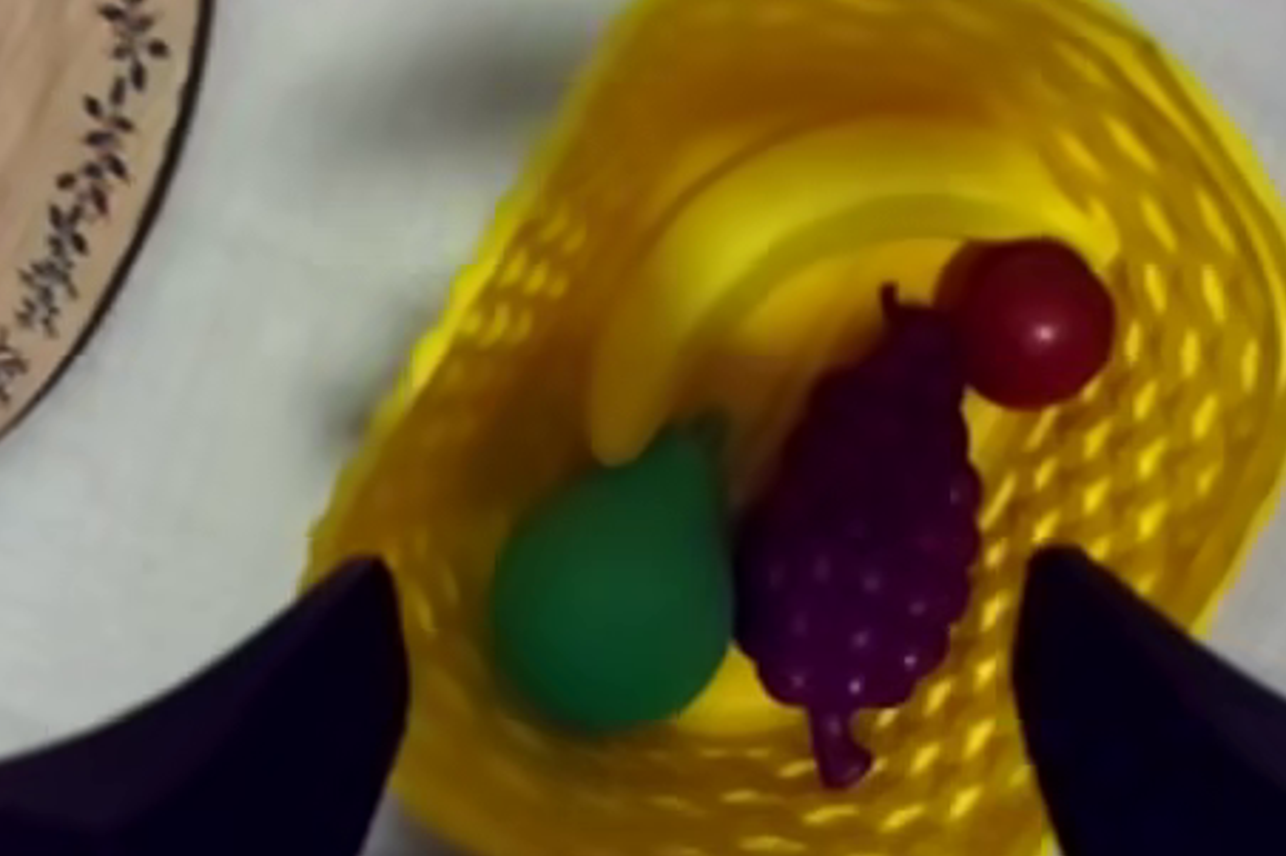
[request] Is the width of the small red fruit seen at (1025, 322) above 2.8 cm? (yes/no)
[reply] Yes.
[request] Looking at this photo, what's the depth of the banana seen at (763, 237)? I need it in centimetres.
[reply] 27.9
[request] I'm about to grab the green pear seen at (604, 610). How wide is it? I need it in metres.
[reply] 0.057
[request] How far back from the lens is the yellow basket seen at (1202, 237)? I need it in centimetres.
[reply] 25.5
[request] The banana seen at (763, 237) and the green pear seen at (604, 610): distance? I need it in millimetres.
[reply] 100
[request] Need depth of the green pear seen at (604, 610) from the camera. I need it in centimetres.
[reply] 24.4
